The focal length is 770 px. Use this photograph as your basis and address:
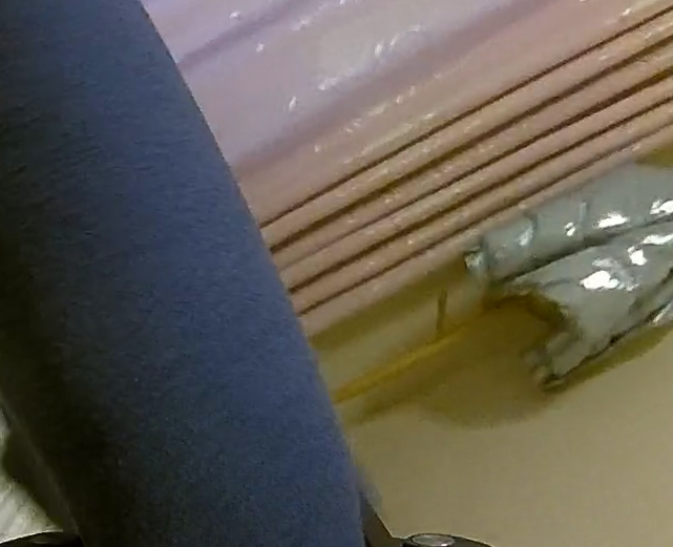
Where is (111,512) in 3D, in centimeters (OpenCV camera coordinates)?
(-2.6, 2.8, 8.7)

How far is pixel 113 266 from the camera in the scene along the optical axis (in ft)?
0.297

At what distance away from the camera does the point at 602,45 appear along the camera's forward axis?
190.4 cm

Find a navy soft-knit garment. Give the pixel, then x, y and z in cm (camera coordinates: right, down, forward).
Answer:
(91, 224), at (-2.9, -0.6, 9.1)

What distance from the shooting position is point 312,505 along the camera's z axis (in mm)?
93

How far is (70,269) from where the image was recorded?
8.9 cm

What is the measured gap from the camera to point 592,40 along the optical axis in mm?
1905

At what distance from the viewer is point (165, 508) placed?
0.285 feet

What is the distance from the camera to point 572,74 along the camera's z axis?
1.919m

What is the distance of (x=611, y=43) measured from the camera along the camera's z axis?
1901 millimetres

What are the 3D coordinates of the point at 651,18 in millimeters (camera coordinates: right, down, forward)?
(848, -677, 1889)
